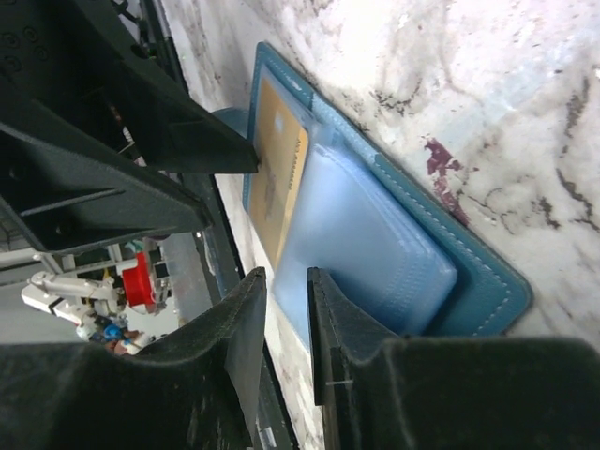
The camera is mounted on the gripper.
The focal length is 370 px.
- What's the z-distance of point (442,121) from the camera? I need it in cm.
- About 9.6 cm.
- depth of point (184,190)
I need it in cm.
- About 15.2 cm.
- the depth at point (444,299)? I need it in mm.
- About 98 mm.
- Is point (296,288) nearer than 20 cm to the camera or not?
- Yes.
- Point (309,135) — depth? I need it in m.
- About 0.135 m.
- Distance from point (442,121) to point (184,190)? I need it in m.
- About 0.103 m.
